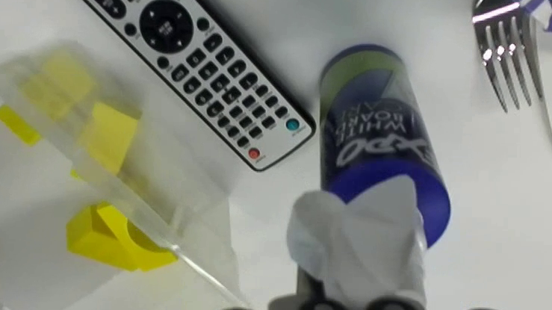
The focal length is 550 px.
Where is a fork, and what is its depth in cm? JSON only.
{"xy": [505, 44], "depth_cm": 29.3}
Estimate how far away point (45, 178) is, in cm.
39.5
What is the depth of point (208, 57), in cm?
30.6
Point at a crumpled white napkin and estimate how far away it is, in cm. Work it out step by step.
Position in the image: (370, 241)
Edges: (296, 264), (425, 242)
Size in the image = √((425 − 296)² + (264 − 242)²) = 131 px
Actual size ≈ 3.8 cm
Depth = focal length × actual size ÷ size in the image = 550 × 3.8 ÷ 131 = 16.0 cm
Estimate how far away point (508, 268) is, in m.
0.390
